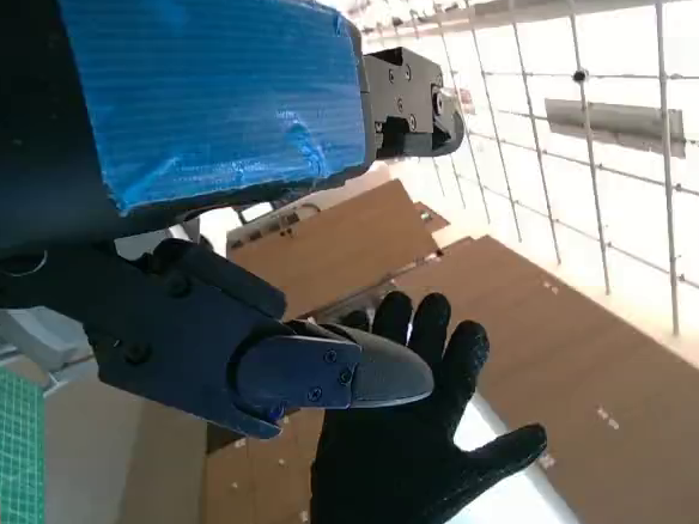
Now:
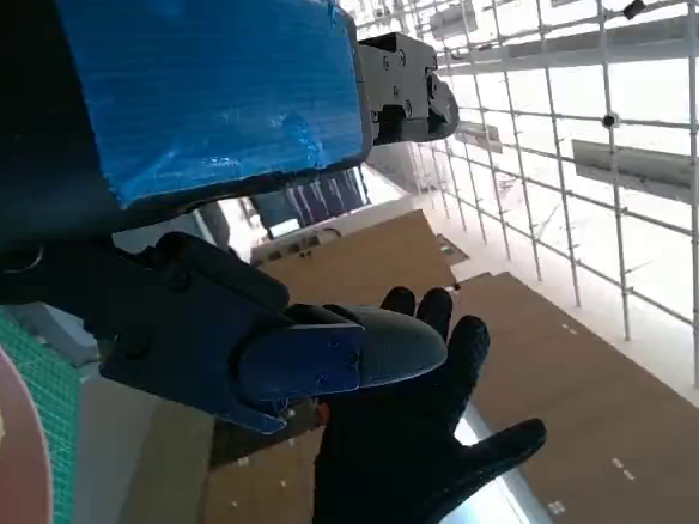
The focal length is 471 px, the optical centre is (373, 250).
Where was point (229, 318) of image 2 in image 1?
on the gripper
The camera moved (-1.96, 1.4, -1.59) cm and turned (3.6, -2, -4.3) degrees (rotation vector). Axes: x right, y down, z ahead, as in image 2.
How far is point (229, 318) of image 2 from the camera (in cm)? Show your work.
Match in image 1: it moves with the camera, so can't triangulate
Depth ≈ 7.3 cm
